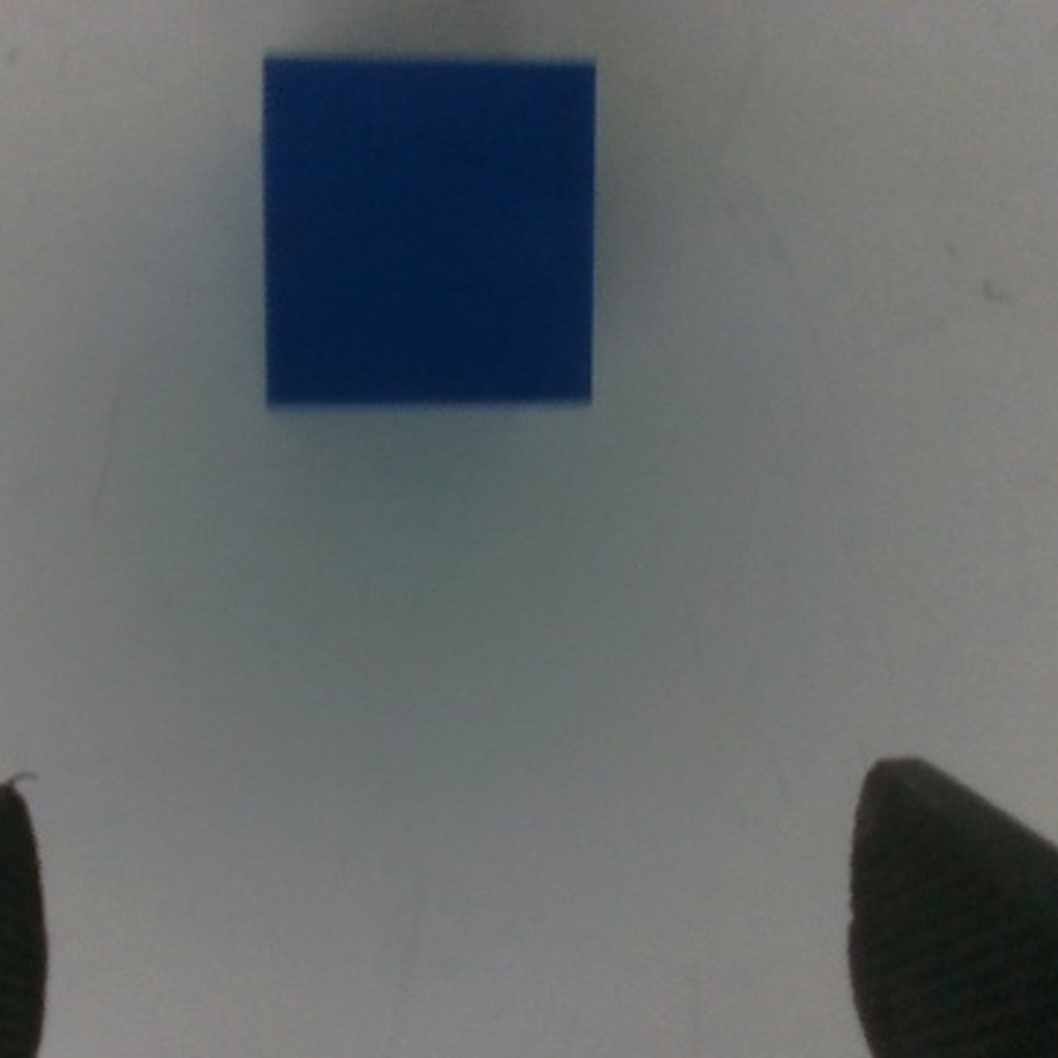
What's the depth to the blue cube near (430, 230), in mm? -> 199
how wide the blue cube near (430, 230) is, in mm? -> 50
